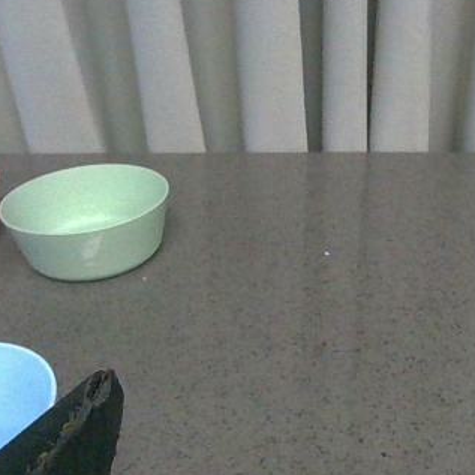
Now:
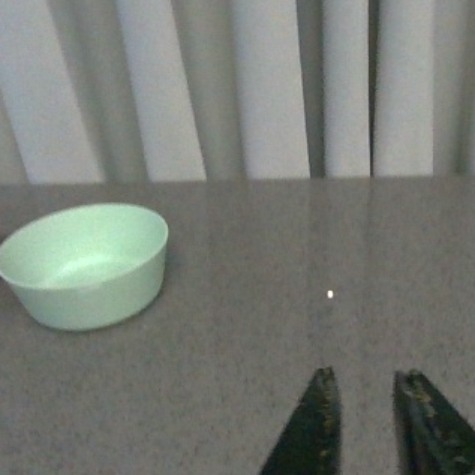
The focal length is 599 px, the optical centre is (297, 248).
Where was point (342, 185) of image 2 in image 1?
[339, 158]
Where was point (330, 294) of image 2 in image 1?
[326, 253]
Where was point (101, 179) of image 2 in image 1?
[101, 149]
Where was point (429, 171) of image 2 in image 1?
[424, 148]
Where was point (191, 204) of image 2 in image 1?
[190, 173]
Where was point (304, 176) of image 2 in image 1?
[302, 149]
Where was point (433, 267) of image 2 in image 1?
[427, 232]
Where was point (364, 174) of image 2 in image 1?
[361, 149]
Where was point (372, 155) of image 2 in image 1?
[369, 132]
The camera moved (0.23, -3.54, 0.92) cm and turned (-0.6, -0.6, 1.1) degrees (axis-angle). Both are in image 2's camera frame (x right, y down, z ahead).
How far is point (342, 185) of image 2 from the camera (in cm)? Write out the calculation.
In image 1: (339, 158)
Lens distortion: small
With the camera's turn undone = (339, 158) rotated by (0.6, 0.6, -1.1) degrees = (344, 151)
Parallax in y = 151 - 185 = -34 px
Pixels from centre = 151 - 248 = -97 px
Depth = (focal length * move down - pixels from centre * move ahead) / parallax = (599 * (-3.54) - (-97) * 0.92) / (-34) = (-2120.46 - (-89.24)) / (-34) = -2031.22 / (-34) = 59.7 cm
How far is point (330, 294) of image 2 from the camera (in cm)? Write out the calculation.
In image 1: (326, 253)
Lens distortion: small
With the camera's turn undone = (326, 253) rotated by (0.6, 0.6, -1.1) degrees = (332, 246)
Parallax in y = 246 - 294 = -48 px
Pixels from centre = 246 - 248 = -2 px
Depth = (focal length * move down - pixels from centre * move ahead) / parallax = (599 * (-3.54) - (-2) * 0.92) / (-48) = (-2120.46 - (-1.84)) / (-48) = -2118.62 / (-48) = 44.1 cm
